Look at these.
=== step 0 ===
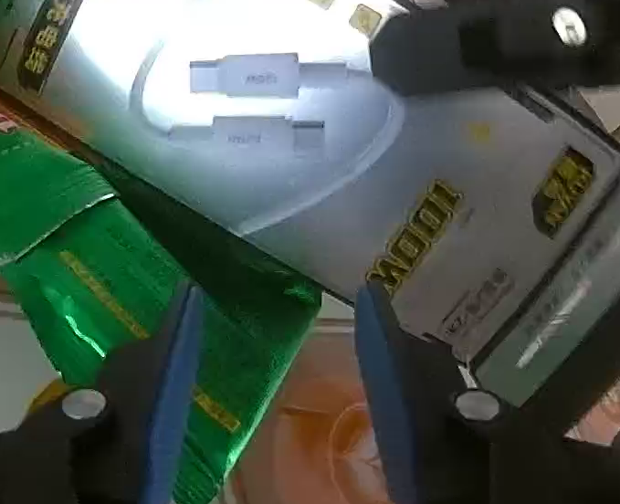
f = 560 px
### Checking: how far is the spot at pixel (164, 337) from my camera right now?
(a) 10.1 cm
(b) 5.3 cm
(a)

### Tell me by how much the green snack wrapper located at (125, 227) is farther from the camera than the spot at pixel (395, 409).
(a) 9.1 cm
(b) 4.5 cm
(b)

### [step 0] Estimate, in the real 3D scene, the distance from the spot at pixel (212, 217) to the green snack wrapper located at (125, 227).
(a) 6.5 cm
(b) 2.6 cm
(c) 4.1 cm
(c)

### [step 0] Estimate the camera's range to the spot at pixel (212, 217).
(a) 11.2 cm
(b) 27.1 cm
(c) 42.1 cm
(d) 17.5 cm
(d)

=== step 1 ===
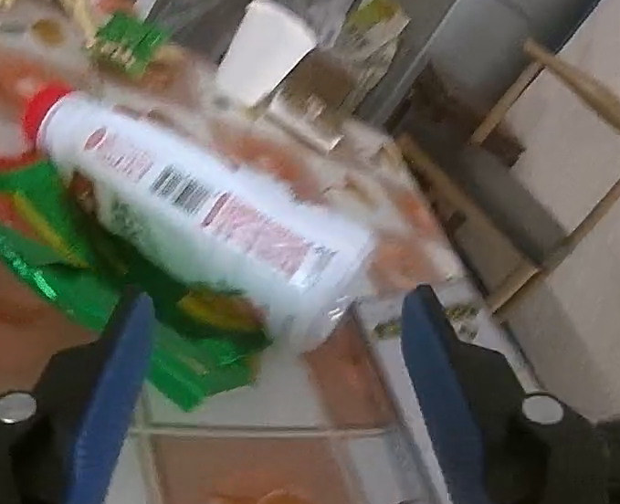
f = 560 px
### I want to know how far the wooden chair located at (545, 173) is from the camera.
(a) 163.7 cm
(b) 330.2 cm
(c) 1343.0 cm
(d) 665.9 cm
(a)

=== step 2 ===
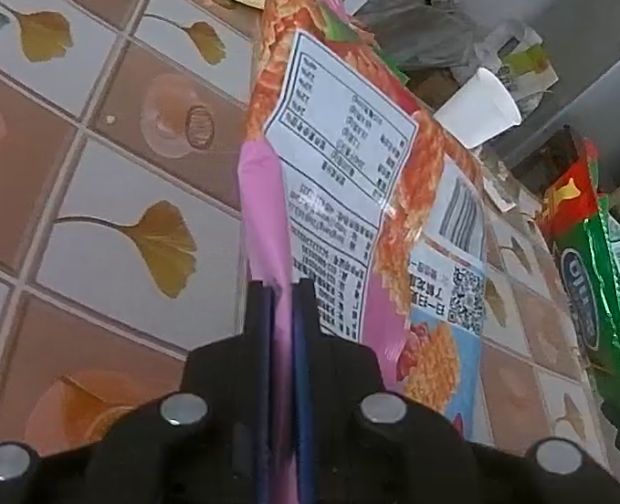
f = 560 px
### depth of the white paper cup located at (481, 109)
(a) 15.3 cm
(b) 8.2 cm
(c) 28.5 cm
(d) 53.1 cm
(d)

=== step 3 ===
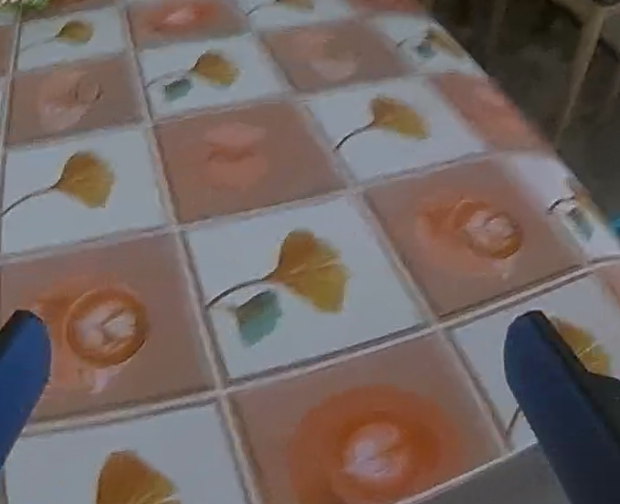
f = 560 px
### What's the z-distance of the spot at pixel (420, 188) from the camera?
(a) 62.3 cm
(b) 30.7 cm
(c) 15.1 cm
(b)

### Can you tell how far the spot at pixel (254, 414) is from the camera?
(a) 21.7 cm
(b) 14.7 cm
(a)

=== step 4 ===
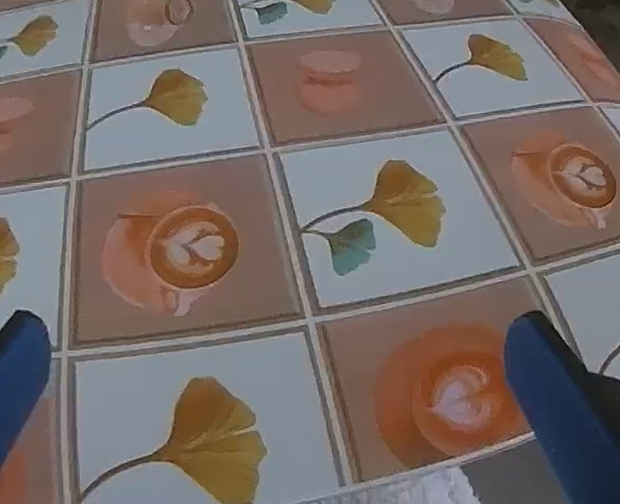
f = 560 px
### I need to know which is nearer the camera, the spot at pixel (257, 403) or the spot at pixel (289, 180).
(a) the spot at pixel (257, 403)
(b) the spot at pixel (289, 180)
(a)

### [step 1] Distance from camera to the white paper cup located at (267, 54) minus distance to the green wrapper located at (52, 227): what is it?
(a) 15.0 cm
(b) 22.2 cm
(b)

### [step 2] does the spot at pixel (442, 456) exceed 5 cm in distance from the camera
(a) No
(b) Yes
(b)

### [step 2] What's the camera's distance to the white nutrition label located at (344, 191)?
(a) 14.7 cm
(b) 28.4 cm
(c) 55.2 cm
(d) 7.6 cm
(a)

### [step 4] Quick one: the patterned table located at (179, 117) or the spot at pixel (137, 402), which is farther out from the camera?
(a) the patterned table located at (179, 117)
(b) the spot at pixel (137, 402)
(a)

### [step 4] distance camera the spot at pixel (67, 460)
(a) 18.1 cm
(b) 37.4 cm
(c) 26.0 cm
(a)

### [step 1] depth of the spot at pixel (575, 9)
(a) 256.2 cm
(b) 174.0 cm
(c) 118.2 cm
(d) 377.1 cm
(b)

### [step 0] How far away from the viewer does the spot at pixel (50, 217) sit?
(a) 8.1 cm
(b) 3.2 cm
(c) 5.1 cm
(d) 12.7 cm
(d)

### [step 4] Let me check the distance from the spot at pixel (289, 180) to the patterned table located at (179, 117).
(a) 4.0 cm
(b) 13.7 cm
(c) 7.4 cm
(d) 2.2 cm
(c)

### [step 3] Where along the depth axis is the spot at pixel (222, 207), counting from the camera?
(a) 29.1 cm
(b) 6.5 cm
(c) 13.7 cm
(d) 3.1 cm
(a)

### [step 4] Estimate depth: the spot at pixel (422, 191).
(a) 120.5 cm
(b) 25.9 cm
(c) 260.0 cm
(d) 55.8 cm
(b)

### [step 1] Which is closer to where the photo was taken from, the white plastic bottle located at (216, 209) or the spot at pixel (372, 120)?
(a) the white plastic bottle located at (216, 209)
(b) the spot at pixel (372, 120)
(a)

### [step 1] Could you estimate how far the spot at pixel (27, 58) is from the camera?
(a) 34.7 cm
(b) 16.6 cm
(a)

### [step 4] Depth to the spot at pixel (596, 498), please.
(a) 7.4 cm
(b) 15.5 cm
(a)

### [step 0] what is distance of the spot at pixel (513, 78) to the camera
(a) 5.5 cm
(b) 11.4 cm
(b)

